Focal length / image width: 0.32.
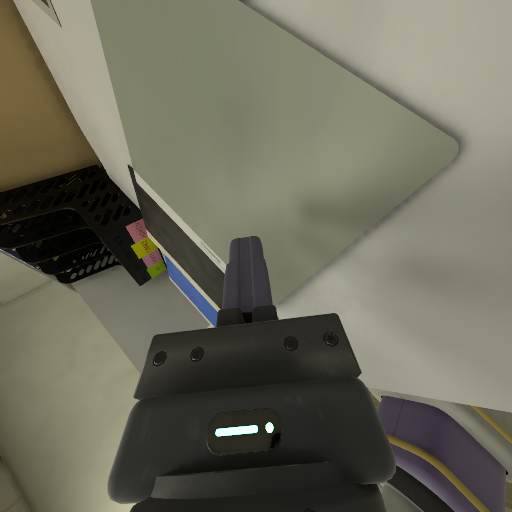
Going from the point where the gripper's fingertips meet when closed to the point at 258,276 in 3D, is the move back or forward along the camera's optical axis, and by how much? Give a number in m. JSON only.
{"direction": "back", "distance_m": 0.033}

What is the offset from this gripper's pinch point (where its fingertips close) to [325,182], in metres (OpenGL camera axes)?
(0.050, 0.039, 0.011)

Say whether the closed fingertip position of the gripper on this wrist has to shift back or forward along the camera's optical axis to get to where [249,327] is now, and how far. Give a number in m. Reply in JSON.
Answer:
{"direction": "back", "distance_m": 0.062}

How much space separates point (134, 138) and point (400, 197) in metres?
0.31

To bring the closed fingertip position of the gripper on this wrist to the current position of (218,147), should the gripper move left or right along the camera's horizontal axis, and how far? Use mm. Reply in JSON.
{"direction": "left", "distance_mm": 26}

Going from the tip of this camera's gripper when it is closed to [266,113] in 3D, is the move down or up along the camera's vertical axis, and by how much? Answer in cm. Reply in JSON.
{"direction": "up", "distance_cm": 8.4}

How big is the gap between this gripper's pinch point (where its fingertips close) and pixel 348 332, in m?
0.15

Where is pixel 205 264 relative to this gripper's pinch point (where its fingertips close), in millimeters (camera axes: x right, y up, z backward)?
(-94, -24, -248)

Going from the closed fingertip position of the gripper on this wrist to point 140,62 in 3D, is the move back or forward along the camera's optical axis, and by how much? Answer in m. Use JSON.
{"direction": "forward", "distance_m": 0.040}

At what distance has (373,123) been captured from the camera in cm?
9.0

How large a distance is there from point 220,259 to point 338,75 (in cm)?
22.3

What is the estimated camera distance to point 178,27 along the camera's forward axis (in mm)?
129

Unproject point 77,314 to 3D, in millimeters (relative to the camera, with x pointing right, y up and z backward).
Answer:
(-2370, -777, -2519)

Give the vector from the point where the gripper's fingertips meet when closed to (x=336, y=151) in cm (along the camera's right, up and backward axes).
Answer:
(5.1, 5.2, 2.4)

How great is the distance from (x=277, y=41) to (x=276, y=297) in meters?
0.21

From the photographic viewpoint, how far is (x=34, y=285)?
2.50m

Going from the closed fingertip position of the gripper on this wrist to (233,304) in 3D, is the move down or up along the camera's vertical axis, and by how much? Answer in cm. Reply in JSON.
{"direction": "down", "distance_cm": 2.9}

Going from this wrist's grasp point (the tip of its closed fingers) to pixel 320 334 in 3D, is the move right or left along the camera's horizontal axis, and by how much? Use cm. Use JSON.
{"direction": "right", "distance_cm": 2.8}

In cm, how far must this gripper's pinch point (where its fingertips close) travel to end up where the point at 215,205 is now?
10.2

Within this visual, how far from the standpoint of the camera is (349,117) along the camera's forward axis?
0.10 metres
